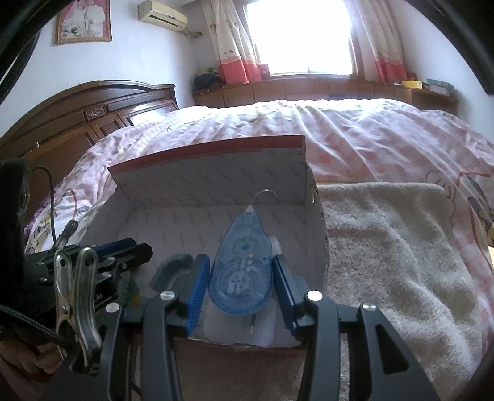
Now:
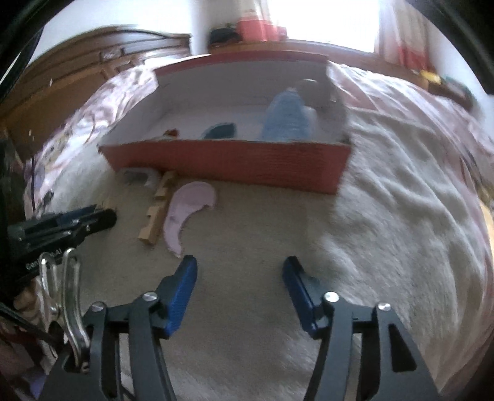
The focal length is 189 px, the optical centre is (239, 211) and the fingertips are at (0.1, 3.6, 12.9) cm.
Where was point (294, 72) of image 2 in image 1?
[261, 162]
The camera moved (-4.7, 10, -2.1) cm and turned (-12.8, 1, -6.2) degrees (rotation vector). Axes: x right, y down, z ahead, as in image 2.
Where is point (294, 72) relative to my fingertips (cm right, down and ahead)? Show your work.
In image 1: (261, 162)
Lens distortion: too large to triangulate
Estimated depth ≈ 19.6 cm
Right of the camera ≈ 7.5 cm
Down from the camera ≈ -18.7 cm
From the fingertips = (right, down, depth) − fingertips = (7.5, -18.7, 19.6) − (0.1, 3.6, 12.9) = (7.4, -22.3, 6.7) cm
Between the fingers? no
